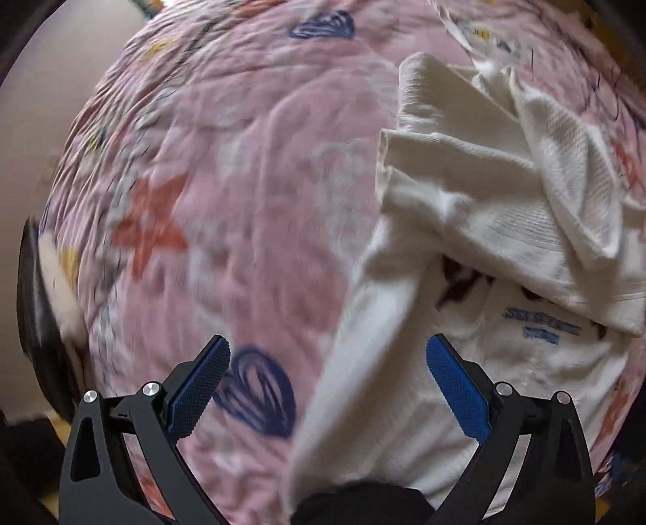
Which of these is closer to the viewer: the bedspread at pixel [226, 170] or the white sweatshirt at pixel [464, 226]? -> Going with the white sweatshirt.
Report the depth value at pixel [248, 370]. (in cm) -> About 23.4 cm from the camera.
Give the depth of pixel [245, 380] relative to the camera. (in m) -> 0.233 m, roughly.
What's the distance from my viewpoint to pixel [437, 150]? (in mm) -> It's 199 mm away.
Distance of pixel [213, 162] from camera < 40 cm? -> Yes.
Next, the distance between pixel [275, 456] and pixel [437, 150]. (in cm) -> Roughly 36.8 cm in a straight line.
